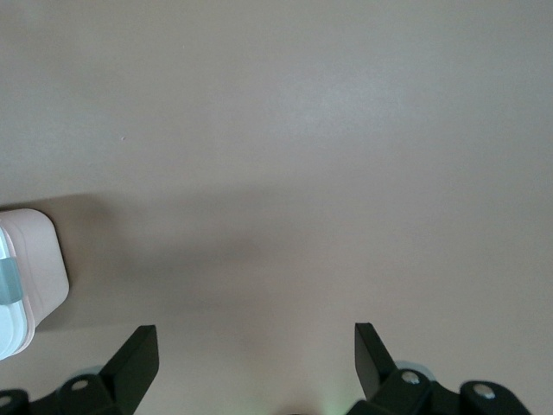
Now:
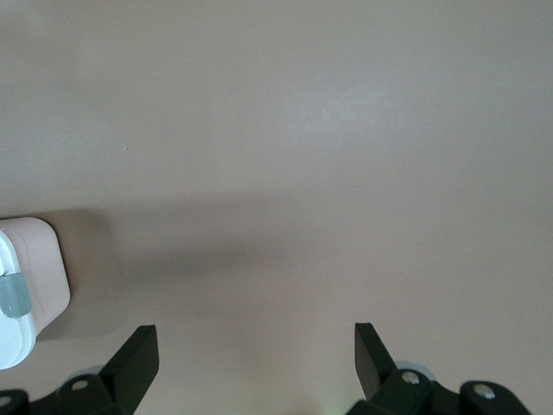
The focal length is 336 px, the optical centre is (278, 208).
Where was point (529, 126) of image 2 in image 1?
[531, 115]
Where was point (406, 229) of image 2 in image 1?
[406, 220]
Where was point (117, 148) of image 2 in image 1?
[115, 138]
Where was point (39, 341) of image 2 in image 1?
[38, 332]
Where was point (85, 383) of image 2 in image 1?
on the gripper
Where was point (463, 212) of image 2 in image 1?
[464, 202]
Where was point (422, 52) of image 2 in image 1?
[424, 39]
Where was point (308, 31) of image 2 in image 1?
[307, 18]
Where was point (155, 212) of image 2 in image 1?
[153, 203]
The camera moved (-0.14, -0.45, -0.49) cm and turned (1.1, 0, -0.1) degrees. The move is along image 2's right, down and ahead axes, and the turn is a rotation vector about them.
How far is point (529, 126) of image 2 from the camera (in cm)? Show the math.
In image 1: (531, 115)
Lens distortion: small
Corrected for the turn = (531, 115) rotated by (-1.1, 0, 0.1) degrees = (530, 122)
Shift in y = 122 - 126 = -4 px, too small to triangulate
Depth by eye ≈ 56.9 cm
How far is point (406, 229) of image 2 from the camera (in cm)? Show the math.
In image 1: (406, 220)
Lens distortion: small
Corrected for the turn = (406, 220) rotated by (-1.1, 0, 0.1) degrees = (406, 227)
Shift in y = 227 - 229 = -2 px, too small to triangulate
Depth by eye ≈ 60.9 cm
